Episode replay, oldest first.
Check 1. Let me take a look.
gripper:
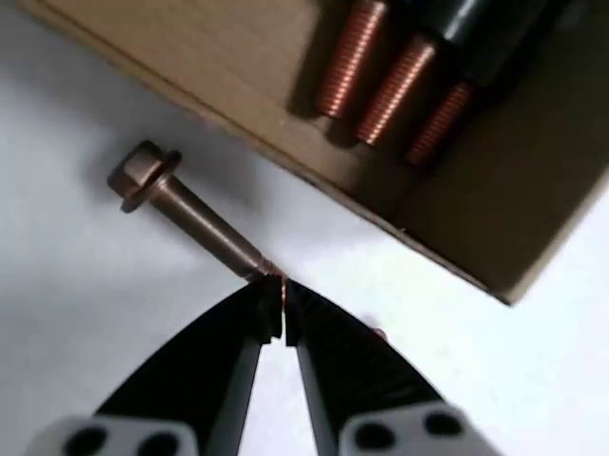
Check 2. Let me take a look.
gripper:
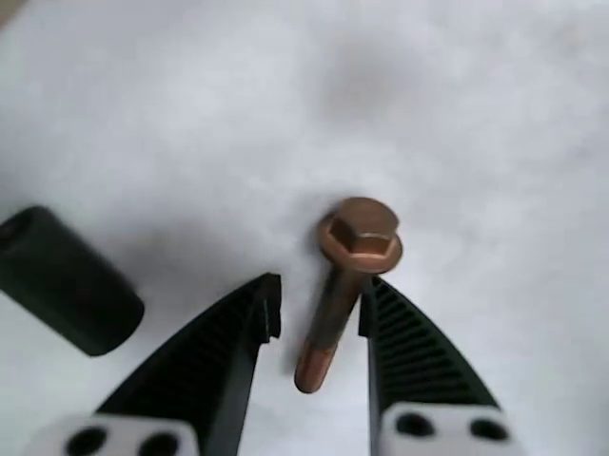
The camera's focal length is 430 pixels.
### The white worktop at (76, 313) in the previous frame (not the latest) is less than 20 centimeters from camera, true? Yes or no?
Yes.

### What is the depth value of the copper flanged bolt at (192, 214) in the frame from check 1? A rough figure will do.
~12 centimeters.

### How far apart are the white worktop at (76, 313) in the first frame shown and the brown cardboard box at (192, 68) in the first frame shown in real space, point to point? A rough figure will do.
~8 centimeters.

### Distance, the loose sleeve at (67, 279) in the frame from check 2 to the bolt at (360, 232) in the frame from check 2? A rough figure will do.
~7 centimeters.

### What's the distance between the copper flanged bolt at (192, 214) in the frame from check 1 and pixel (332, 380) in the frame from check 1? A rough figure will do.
~6 centimeters.

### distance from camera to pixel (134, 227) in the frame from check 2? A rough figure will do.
~11 centimeters.

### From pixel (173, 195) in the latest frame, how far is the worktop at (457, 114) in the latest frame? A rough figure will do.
~7 centimeters.

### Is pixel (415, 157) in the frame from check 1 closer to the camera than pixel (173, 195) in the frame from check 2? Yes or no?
No.

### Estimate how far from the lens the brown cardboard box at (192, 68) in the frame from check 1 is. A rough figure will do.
~12 centimeters.

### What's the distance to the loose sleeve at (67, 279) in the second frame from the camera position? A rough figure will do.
~10 centimeters.

